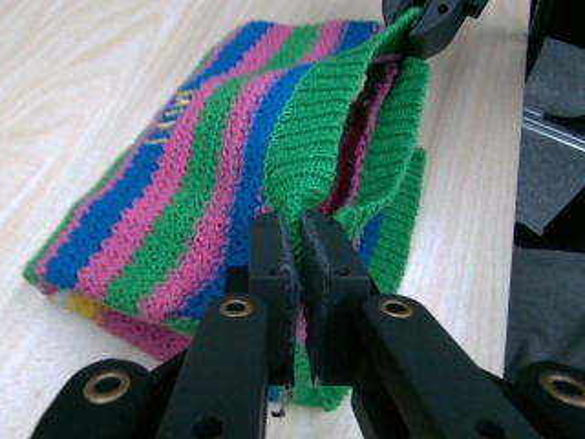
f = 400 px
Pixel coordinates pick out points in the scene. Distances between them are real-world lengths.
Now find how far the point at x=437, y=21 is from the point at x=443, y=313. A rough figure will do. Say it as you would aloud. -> Twelve centimetres.
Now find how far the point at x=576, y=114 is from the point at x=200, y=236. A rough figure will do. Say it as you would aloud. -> One hundred fifty-five centimetres.
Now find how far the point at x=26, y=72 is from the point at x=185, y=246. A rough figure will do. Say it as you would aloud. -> Sixteen centimetres.
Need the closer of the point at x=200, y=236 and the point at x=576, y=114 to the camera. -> The point at x=200, y=236.
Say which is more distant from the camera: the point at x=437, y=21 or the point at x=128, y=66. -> The point at x=128, y=66.
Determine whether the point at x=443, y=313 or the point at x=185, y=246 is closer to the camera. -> The point at x=185, y=246.
